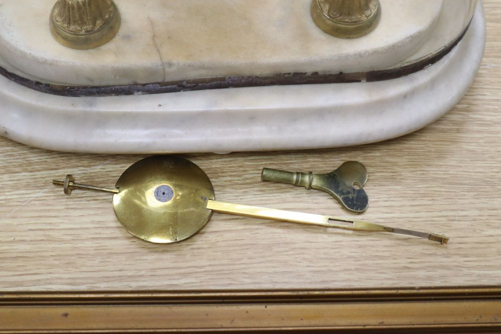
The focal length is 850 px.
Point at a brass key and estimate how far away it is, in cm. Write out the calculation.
Pixel: (330, 183)
Edges: (263, 172), (364, 190)
Apparent size = √((364 - 263)² + (190 - 172)²) = 103 px
Real size ≈ 5.3 cm
Distance = focal length · real size / apparent size = 850 · 5.3 / 103 = 43.7 cm
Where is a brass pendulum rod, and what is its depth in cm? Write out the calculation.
Pixel: (315, 220)
Edges: (207, 206), (447, 238)
Apparent size = √((447 - 207)² + (238 - 206)²) = 242 px
Real size ≈ 12.3 cm
Distance = focal length · real size / apparent size = 850 · 12.3 / 242 = 43.2 cm
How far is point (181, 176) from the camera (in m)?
0.439
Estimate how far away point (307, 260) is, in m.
0.425
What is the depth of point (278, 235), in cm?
43.1
